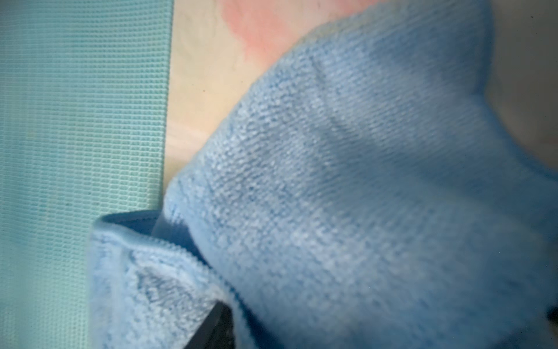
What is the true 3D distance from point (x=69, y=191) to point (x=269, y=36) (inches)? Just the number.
6.0
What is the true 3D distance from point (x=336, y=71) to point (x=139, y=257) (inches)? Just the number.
4.9
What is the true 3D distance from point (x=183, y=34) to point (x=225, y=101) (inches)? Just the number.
1.8
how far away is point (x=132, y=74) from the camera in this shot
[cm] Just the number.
11.7
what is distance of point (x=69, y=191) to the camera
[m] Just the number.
0.125
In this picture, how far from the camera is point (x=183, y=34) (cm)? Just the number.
11.1
